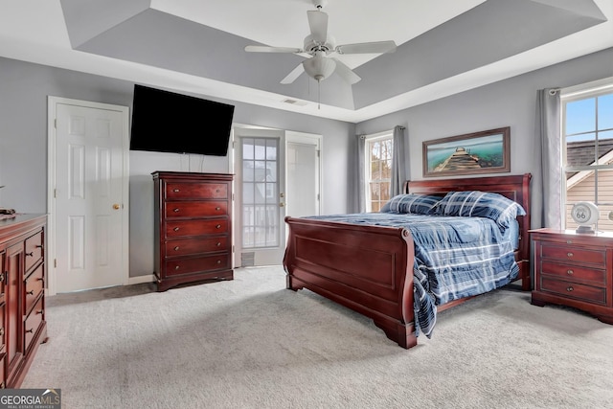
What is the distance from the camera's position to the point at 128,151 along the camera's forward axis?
12.2ft

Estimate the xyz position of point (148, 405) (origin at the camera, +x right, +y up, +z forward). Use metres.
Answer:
(-0.78, -1.00, 1.53)

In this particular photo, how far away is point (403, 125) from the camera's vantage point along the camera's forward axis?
493 centimetres

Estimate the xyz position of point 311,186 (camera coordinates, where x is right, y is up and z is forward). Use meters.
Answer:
(0.09, 0.31, 5.33)

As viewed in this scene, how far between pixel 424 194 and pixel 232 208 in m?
2.72

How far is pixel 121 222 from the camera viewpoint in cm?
370

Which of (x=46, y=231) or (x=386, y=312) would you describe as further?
(x=46, y=231)

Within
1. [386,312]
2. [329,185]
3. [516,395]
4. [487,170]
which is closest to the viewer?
[516,395]

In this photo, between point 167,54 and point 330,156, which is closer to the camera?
point 167,54

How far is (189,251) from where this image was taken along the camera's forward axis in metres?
3.66

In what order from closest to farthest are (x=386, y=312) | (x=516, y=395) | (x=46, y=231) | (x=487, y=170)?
(x=516, y=395)
(x=386, y=312)
(x=46, y=231)
(x=487, y=170)

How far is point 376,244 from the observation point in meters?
2.39

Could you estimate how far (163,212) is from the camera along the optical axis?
11.5 ft

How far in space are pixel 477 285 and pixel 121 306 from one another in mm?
3329

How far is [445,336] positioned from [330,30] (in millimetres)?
3325

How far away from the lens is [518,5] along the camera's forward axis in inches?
114

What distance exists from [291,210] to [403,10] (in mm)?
3099

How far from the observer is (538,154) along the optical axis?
11.1 ft

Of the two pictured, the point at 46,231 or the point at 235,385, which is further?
the point at 46,231

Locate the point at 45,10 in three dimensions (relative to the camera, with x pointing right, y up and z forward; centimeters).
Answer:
(-212, 158, 250)

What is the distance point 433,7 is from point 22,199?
183 inches

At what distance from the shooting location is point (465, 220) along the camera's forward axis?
2912 mm

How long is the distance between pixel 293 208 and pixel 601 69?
3987mm
